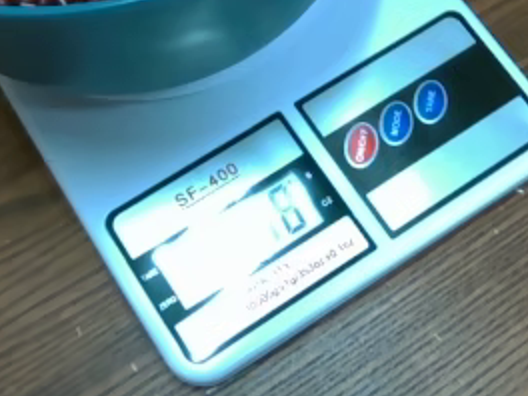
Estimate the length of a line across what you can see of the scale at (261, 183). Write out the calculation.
True size ≈ 15.1 cm
Edges: (92, 241), (471, 13)
Size in pixels = sqrt((471 - 92)^2 + (241 - 13)^2) = 442 px
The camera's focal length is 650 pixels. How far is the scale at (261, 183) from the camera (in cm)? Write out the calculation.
Distance = focal length * true size / size in pixels = 650 * 15.1 / 442 = 22.2 cm
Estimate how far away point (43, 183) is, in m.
0.235
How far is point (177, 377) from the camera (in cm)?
19.5
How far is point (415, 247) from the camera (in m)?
0.205
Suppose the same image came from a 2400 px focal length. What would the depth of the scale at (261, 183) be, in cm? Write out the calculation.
Distance = focal length * true size / size in pixels = 2400 * 15.1 / 442 = 82.0 cm
